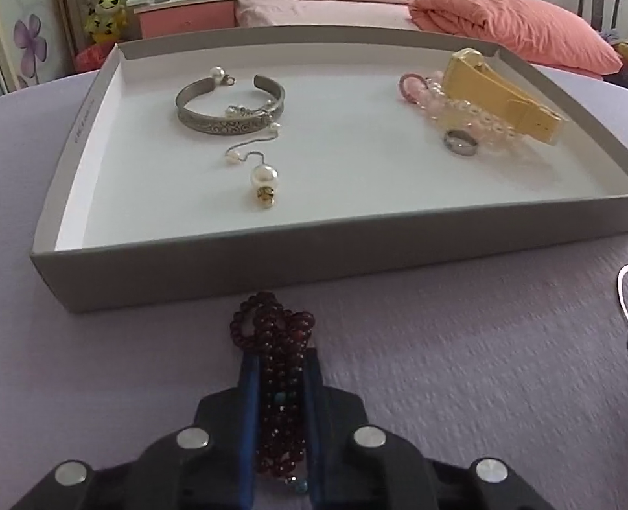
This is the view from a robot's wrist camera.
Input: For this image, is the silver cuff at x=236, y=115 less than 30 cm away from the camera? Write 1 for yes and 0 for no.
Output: 1
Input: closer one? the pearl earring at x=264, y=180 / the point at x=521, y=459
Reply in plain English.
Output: Out of the pearl earring at x=264, y=180 and the point at x=521, y=459, closest to the camera is the point at x=521, y=459.
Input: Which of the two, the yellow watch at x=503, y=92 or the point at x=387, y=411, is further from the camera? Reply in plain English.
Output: For the yellow watch at x=503, y=92 versus the point at x=387, y=411, the deeper object is the yellow watch at x=503, y=92.
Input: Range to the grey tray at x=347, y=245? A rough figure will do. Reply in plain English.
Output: The camera sees the grey tray at x=347, y=245 at a depth of 14 cm.
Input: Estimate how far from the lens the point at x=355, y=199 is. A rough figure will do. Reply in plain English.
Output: From the lens, the point at x=355, y=199 is about 18 cm away.
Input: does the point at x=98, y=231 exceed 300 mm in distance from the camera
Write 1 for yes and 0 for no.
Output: 0
